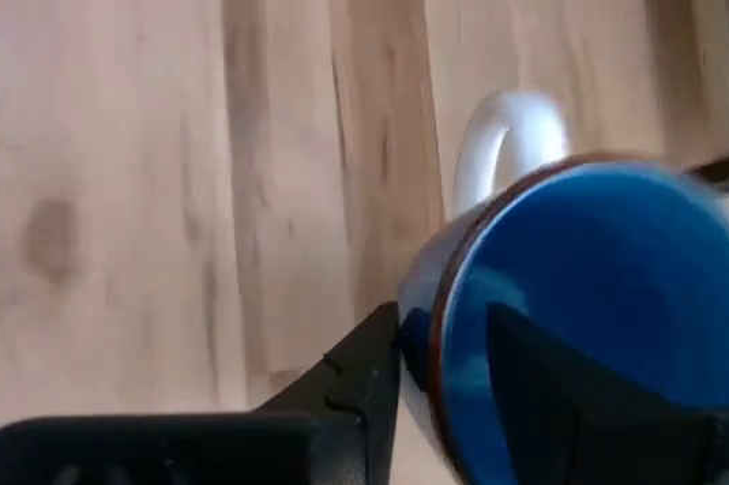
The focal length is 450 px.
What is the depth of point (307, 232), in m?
0.183
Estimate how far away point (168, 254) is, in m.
0.171
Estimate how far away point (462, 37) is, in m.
0.207
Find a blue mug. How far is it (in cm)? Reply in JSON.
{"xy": [605, 247], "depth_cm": 12.0}
